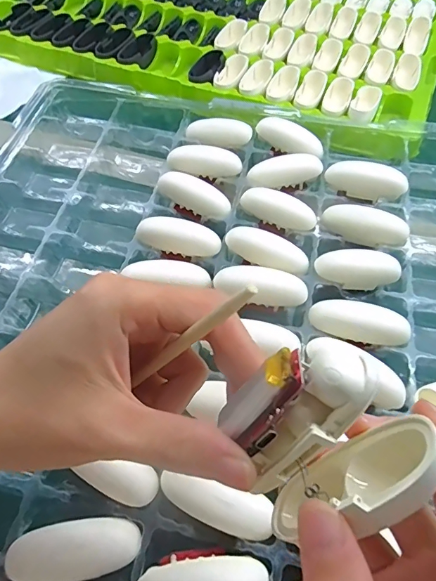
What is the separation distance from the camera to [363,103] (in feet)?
1.451

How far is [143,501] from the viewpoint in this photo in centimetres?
23.4

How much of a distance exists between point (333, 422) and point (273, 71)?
0.454 m

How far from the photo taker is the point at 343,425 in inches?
4.68

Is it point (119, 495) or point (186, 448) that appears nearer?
point (186, 448)

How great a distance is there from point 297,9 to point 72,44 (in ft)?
0.988

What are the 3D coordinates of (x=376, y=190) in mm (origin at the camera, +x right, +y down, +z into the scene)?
(138, -88, 350)

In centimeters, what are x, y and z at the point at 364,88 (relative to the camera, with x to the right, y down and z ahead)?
(16.6, -22.8, 44.9)

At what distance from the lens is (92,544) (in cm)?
21.9

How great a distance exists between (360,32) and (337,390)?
22.25 inches

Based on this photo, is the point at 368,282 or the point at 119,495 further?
the point at 368,282

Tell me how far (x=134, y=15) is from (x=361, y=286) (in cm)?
49.9

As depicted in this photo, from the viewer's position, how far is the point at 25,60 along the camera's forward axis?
0.503 m

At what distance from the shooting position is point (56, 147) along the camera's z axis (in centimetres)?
41.9

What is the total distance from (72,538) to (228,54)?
0.494 meters

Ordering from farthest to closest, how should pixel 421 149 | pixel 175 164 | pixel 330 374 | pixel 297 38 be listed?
1. pixel 297 38
2. pixel 421 149
3. pixel 175 164
4. pixel 330 374

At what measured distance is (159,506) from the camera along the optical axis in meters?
0.234

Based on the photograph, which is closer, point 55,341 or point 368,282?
point 55,341

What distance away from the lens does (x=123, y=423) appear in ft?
0.428

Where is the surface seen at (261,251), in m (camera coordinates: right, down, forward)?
(0.034, -0.031, 0.314)

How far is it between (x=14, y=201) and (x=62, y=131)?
10.0 cm

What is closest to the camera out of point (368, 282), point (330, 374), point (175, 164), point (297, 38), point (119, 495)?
point (330, 374)

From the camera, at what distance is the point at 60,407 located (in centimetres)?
13.0
